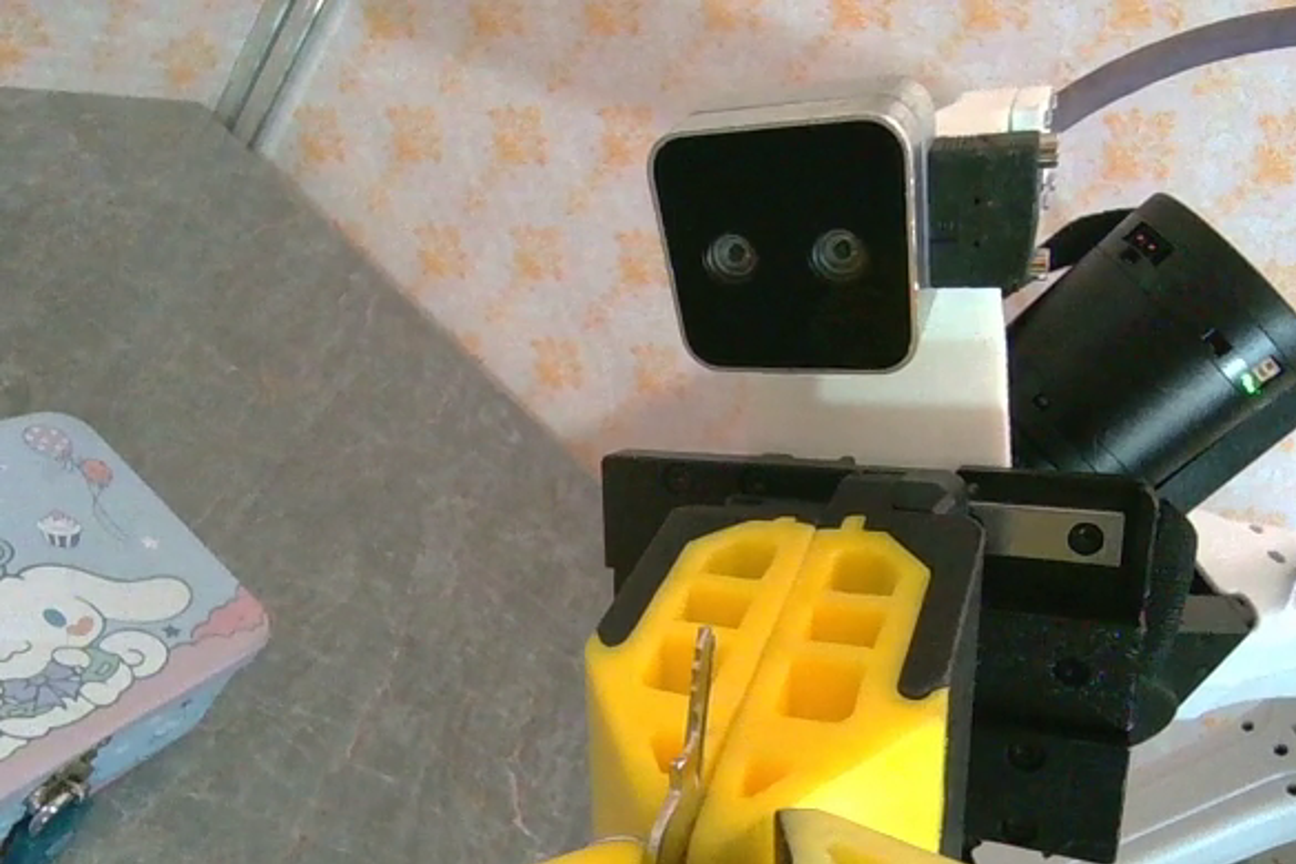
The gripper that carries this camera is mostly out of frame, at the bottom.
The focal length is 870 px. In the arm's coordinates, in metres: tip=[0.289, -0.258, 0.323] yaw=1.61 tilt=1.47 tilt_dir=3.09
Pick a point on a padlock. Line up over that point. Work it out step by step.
Padlock: at (45, 827)
Going straight down, the gripper lands at: (709, 856)
Error right in the image ≈ -0.066 m
Error up in the image ≈ 0.131 m
Image right, in the arm's axes = (cos(yaw), sin(yaw)) = (cos(1.61), sin(1.61)) = (-0.039, 0.999)
Image up, in the arm's axes = (-sin(yaw), cos(yaw)) = (-0.999, -0.039)
Move = error right * image right + error up * image up = -0.066 * (-0.039, 0.999) + 0.131 * (-0.999, -0.039) = (-0.128, -0.071) m
Goal = tip + move = (0.289, -0.258) + (-0.128, -0.071) = (0.161, -0.329) m
Length of the move = sqrt((-0.128)^2 + (-0.071)^2) = 0.146 m
Lined up before moving (within 0.02 m)? 0.146 >= 0.02, so no
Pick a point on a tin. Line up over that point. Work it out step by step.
Tin: at (111, 632)
Going straight down, the gripper lands at: (709, 856)
Error right in the image ≈ -0.086 m
Error up in the image ≈ 0.178 m
Image right, in the arm's axes = (cos(yaw), sin(yaw)) = (cos(1.61), sin(1.61)) = (-0.039, 0.999)
Image up, in the arm's axes = (-sin(yaw), cos(yaw)) = (-0.999, -0.039)
Move = error right * image right + error up * image up = -0.086 * (-0.039, 0.999) + 0.178 * (-0.999, -0.039) = (-0.174, -0.093) m
Goal = tip + move = (0.289, -0.258) + (-0.174, -0.093) = (0.115, -0.351) m
Length of the move = sqrt((-0.174)^2 + (-0.093)^2) = 0.197 m
Lined up before moving (within 0.02 m)? 0.197 >= 0.02, so no
